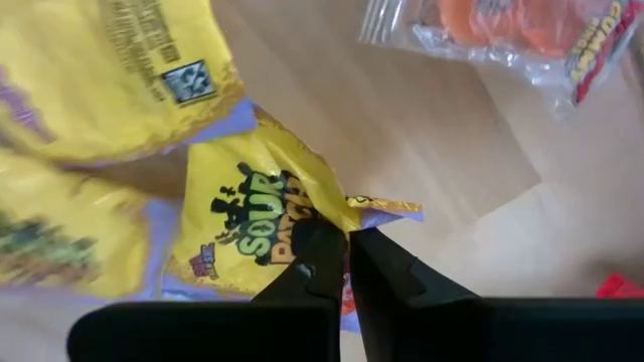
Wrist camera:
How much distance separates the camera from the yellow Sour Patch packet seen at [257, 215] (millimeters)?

About 111 millimeters.

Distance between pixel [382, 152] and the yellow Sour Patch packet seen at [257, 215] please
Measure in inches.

Around 1.9 inches, point to point.

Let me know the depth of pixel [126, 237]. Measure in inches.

Its depth is about 4.5 inches.

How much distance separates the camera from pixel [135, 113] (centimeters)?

9.6 centimeters or so.

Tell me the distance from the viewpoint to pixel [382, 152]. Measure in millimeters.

About 110 millimeters.

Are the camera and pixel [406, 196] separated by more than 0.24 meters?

Nope

